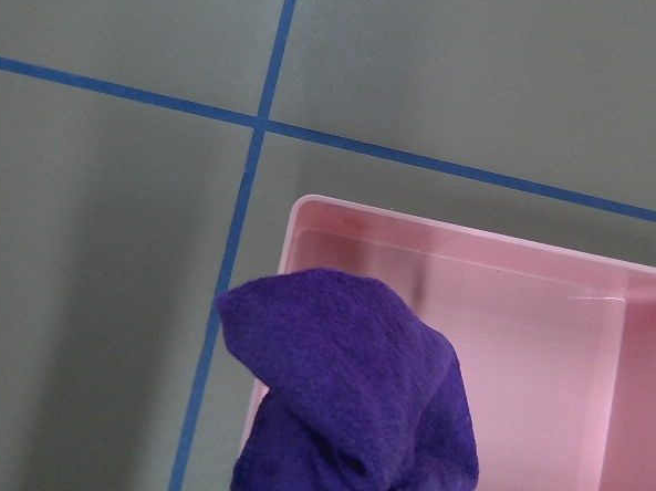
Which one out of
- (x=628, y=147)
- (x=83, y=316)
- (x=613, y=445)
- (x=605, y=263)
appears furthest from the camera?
(x=628, y=147)

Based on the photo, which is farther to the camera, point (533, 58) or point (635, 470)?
point (533, 58)

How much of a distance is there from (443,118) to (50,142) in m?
0.337

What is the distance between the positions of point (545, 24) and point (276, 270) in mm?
340

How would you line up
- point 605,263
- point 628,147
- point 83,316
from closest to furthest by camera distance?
1. point 605,263
2. point 83,316
3. point 628,147

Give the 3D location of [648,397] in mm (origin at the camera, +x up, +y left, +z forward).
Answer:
(-124, -262, 421)

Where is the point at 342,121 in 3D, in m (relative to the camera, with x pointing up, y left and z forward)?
(0.110, -0.013, 0.450)

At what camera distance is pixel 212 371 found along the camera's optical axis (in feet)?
1.390

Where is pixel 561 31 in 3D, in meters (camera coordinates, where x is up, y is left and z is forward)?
(0.201, -0.219, 0.481)

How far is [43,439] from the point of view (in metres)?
0.405

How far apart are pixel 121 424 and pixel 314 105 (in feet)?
1.022

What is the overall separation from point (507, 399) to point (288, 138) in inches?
11.65

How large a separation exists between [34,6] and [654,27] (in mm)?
566

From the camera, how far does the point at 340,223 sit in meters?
0.402

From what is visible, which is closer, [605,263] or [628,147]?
[605,263]

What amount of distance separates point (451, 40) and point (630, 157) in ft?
0.654

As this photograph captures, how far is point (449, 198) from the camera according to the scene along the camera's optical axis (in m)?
0.457

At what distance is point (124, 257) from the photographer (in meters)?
0.421

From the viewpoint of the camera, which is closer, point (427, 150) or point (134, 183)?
point (134, 183)

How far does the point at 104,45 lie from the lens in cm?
43.0

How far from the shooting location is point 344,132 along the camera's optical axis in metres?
0.450

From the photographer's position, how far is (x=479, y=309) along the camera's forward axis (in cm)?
45.0

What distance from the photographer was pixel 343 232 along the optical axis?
17.04 inches
